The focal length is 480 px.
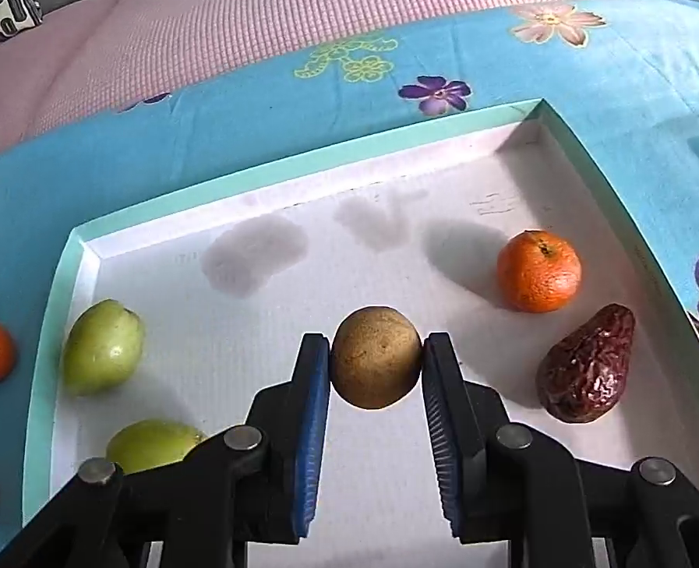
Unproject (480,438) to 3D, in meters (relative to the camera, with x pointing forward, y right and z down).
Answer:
(0.084, 0.024, 0.029)

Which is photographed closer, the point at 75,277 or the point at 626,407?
the point at 626,407

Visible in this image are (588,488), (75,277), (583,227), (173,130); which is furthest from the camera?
(173,130)

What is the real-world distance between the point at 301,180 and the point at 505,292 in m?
0.127

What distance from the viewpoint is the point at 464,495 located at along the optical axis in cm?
7.6

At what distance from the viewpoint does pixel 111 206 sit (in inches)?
12.23

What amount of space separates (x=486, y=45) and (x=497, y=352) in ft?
0.796

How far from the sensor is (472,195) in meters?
0.245

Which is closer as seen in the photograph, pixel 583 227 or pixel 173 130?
pixel 583 227

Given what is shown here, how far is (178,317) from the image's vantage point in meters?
0.245

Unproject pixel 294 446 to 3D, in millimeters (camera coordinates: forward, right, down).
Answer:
(82, -10, 29)

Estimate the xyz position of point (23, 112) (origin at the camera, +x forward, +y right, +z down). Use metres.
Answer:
(0.519, -0.457, -0.220)

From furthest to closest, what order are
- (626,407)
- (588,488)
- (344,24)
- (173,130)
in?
(344,24), (173,130), (626,407), (588,488)

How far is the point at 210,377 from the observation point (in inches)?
8.74

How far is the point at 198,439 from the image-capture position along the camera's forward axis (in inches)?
6.92

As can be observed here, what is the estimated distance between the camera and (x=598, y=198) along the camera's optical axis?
20.7cm

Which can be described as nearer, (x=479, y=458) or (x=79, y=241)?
(x=479, y=458)

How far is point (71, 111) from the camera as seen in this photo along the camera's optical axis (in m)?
0.440

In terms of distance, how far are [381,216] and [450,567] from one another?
0.573 ft

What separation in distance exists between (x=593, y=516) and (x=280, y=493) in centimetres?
5.4

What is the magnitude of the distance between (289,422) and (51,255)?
0.297 metres

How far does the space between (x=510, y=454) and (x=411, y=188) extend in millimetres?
196

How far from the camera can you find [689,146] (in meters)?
0.226
